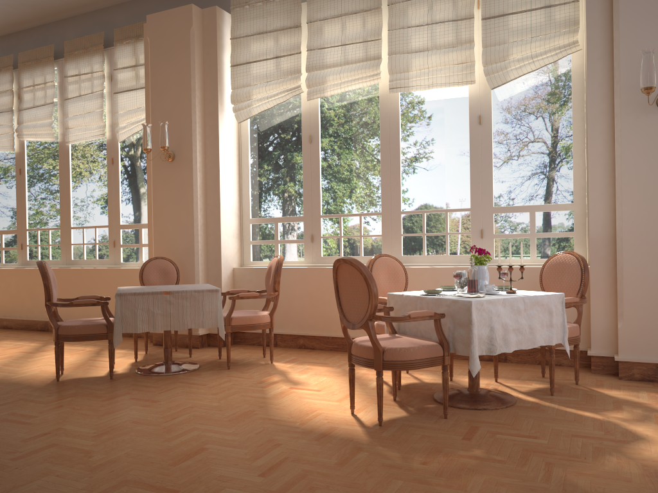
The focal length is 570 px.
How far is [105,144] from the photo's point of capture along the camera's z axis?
22.7 feet

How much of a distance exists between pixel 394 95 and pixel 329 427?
10.9ft

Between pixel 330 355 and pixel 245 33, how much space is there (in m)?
3.33

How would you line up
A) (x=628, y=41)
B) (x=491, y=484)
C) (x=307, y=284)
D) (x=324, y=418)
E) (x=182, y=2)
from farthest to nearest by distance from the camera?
1. (x=182, y=2)
2. (x=307, y=284)
3. (x=628, y=41)
4. (x=324, y=418)
5. (x=491, y=484)

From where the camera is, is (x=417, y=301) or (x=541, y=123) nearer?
(x=417, y=301)

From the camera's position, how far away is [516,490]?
2.26 meters

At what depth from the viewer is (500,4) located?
469cm

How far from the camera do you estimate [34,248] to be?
7.49 metres

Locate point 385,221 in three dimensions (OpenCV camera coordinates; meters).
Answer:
(0.53, -0.30, 5.36)

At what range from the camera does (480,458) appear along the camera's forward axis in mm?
2611

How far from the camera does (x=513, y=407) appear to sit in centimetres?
342

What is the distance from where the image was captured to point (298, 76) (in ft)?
18.1

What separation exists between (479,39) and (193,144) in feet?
9.43

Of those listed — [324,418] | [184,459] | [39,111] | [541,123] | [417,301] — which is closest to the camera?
[184,459]

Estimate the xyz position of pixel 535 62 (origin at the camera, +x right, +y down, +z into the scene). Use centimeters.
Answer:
(166, -153, 457)

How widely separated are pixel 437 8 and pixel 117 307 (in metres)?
3.64

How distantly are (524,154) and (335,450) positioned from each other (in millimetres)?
3186

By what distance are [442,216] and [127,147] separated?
3.89 metres

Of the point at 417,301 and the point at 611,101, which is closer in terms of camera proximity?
the point at 417,301

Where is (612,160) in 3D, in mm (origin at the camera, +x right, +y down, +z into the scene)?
(2093, -690, 4212)

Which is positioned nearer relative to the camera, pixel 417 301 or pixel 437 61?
pixel 417 301

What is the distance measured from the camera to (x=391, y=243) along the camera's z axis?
5.34m

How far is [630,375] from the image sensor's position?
13.3 ft
